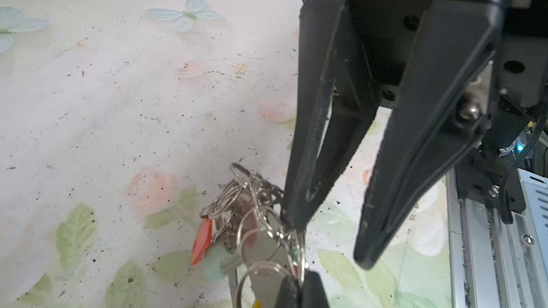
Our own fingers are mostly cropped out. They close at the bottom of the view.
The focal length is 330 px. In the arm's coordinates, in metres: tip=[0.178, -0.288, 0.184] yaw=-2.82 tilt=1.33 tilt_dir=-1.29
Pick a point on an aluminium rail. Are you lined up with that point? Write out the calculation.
Aluminium rail: pixel (488, 282)
Where the gripper would land if it went straight down: below the picture
Offset right in the picture ≈ 0.198 m
Offset up in the picture ≈ 0.088 m
Picture right, in the arm's axes = (cos(yaw), sin(yaw)) = (cos(-2.82), sin(-2.82)) = (-0.949, -0.316)
Picture up, in the arm's axes = (-sin(yaw), cos(yaw)) = (0.316, -0.949)
Move = offset right · picture right + offset up · picture up = 0.198 · (-0.949, -0.316) + 0.088 · (0.316, -0.949) = (-0.160, -0.146) m
New position = tip + move = (0.178, -0.288) + (-0.160, -0.146) = (0.018, -0.434) m
Length of the move = √((-0.160)² + (-0.146)²) = 0.217 m
Lined up (within 0.02 m)? 0.217 ≥ 0.02, so no
